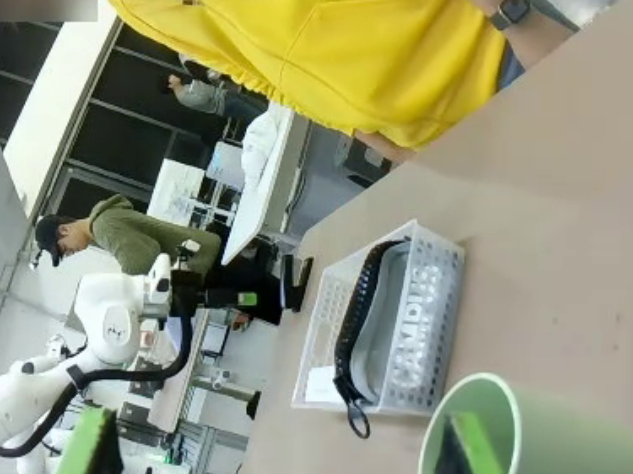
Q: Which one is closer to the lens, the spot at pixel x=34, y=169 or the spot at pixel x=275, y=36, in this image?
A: That would be the spot at pixel x=275, y=36.
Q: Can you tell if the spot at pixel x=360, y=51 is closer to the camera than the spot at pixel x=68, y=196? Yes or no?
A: Yes.
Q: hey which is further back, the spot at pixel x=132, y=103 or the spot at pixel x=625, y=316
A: Farther: the spot at pixel x=132, y=103
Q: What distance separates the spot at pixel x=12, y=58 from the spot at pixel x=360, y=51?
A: Just about 15.9 feet.
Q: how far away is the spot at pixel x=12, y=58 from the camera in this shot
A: The spot at pixel x=12, y=58 sits about 15.3 feet away.
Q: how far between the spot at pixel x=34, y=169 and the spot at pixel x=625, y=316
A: I get 17.9 feet.
